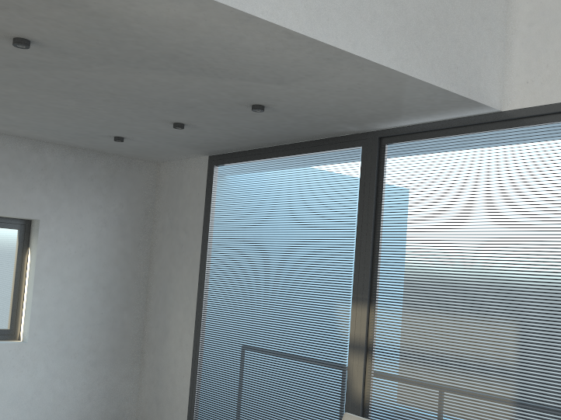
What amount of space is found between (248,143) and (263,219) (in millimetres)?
628

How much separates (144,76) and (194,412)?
331cm

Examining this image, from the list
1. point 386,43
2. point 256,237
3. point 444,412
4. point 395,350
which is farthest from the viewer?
point 256,237

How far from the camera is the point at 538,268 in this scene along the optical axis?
3.73 metres

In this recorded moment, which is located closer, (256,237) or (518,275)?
(518,275)

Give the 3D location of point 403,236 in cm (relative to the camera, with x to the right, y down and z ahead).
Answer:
(81, 17, 450)

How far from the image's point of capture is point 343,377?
473 centimetres

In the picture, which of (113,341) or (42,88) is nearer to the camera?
(42,88)

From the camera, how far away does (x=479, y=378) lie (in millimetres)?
3924

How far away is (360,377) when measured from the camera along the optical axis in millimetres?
4604

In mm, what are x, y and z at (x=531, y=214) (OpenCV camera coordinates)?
(1386, 26, 3798)

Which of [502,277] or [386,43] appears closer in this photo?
[386,43]

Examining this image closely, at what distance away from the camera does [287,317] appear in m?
5.25

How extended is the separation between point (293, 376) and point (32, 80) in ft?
8.99

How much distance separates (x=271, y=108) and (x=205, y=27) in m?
1.38

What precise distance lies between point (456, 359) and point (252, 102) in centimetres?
197

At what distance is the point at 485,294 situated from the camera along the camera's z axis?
3.96m

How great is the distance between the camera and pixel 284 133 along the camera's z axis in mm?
5106

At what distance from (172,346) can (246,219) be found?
1.54 meters

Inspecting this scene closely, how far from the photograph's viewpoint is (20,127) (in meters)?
5.63

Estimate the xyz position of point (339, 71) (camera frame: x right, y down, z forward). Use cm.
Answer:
(30, -70, 349)

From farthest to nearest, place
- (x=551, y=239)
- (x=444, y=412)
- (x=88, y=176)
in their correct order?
1. (x=88, y=176)
2. (x=444, y=412)
3. (x=551, y=239)

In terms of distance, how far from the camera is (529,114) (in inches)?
153
